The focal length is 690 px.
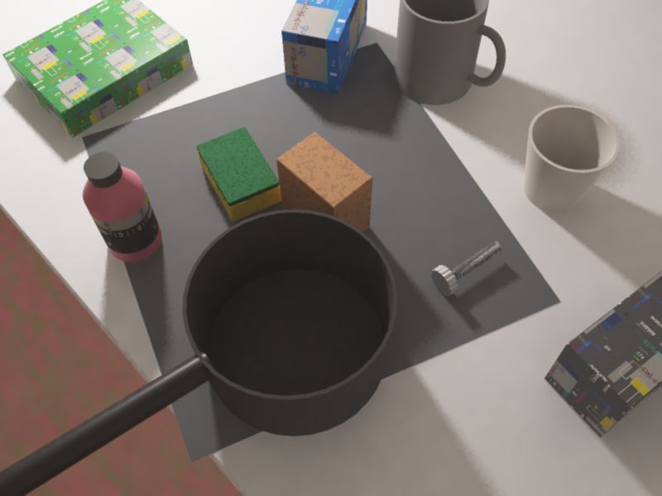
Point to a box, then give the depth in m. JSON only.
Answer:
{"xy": [98, 62], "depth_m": 0.777}

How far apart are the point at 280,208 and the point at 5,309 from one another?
3.156ft

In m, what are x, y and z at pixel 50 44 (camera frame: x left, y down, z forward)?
(0.320, -0.233, 0.794)

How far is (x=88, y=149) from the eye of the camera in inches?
29.90

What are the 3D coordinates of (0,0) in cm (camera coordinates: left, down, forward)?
(42.7, -32.0, 89.7)

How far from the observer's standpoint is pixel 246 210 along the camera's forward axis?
2.292 feet

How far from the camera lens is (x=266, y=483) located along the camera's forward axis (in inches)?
22.31

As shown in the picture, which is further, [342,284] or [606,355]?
[342,284]

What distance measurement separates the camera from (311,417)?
1.798 feet

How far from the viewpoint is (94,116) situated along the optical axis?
771 millimetres

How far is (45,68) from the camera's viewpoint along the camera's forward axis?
773mm

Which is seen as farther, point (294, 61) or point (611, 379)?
point (294, 61)

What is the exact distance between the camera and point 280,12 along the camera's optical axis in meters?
0.877

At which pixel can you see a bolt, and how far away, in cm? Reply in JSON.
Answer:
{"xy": [451, 277], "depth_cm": 63.6}

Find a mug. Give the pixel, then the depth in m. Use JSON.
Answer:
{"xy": [443, 49], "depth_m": 0.719}

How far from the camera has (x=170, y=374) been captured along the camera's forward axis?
0.513m

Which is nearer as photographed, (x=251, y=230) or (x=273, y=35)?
(x=251, y=230)

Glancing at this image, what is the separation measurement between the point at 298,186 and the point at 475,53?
26.2 cm

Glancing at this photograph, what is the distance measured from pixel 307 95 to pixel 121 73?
8.18 inches

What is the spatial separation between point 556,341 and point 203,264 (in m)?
0.323
